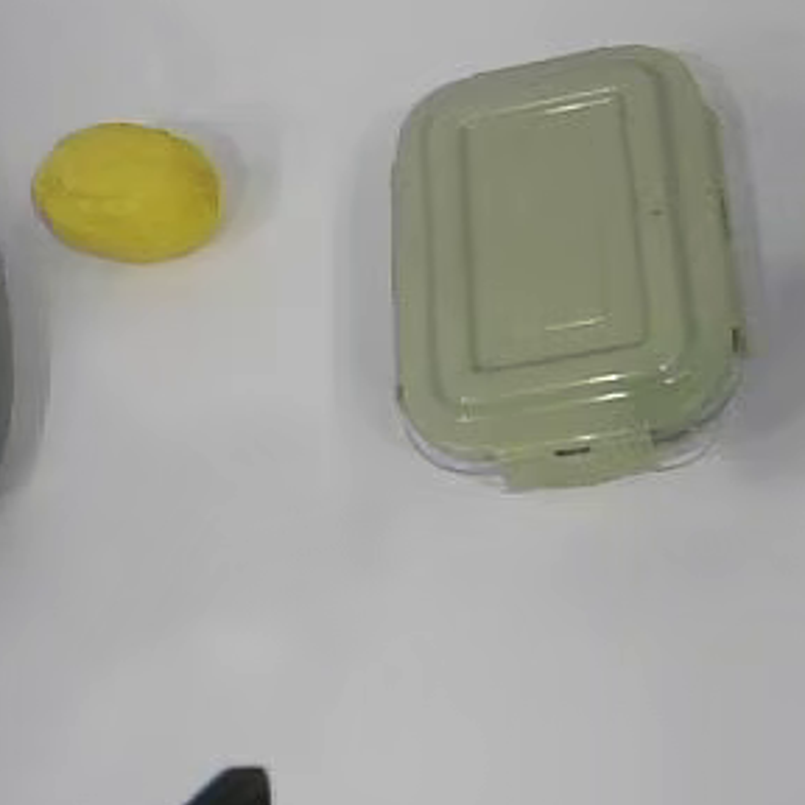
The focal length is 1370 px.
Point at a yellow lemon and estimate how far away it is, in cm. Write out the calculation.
Position in the image: (132, 194)
Opposite edges: (34, 192), (219, 192)
Apparent size = 219 - 34 = 185 px
Physical size: about 6.5 cm
Distance from the camera = focal length * physical size / apparent size = 1370 * 6.5 / 185 = 48.1 cm
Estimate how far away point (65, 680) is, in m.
0.466
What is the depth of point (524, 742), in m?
0.429
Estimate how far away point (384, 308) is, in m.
0.497
